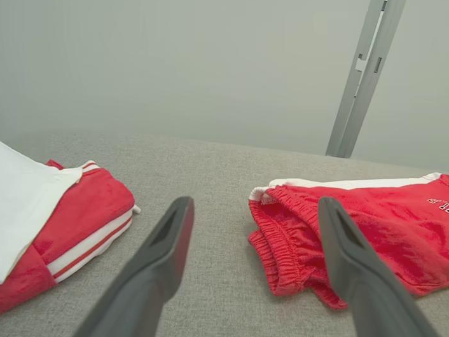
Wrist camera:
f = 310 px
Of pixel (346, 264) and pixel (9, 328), pixel (346, 264) is higher.
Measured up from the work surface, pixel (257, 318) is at 0 centimeters.
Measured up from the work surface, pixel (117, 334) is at 15 centimeters.
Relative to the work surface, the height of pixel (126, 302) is 15 centimeters.
